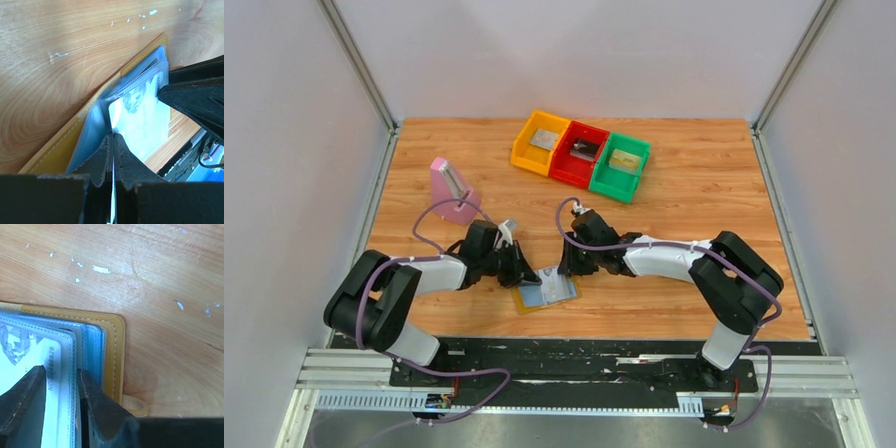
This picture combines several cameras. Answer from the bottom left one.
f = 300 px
Operator: If I'm looking through this camera, how far away is the pale card @ (13,346)?
[1] 3.4 centimeters [2] 15.5 centimeters [3] 1.6 centimeters [4] 7.3 centimeters
Robot: [2]
Operator: Which sits in front relative to the camera, the spot at (12,273) or the spot at (93,401)?
[1] the spot at (12,273) [2] the spot at (93,401)
Robot: [2]
Operator: Tell me how far into the scene the spot at (59,357) sits, measured from the camera.
[1] 14.6 centimeters [2] 7.2 centimeters [3] 1.8 centimeters [4] 3.6 centimeters
Robot: [1]
Operator: How far from the camera would you say the spot at (16,332) is?
[1] 15.1 centimeters [2] 3.4 centimeters [3] 7.1 centimeters
Robot: [1]
